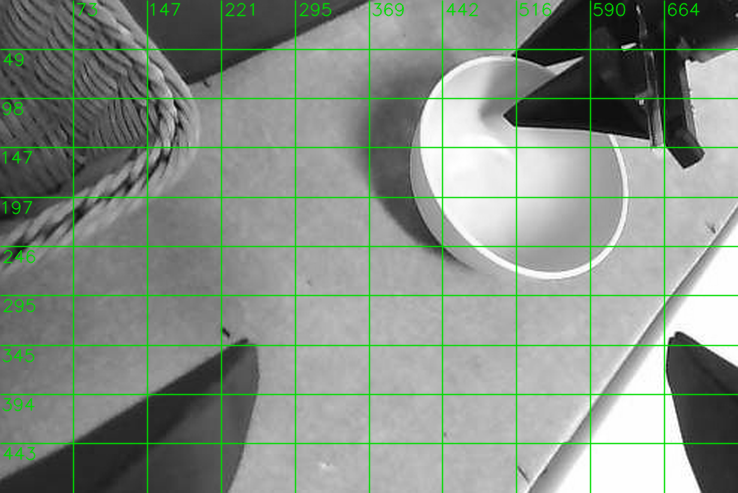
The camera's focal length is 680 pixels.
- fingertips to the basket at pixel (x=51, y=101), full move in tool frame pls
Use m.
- 0.173 m left, 0.007 m up, 0.174 m forward
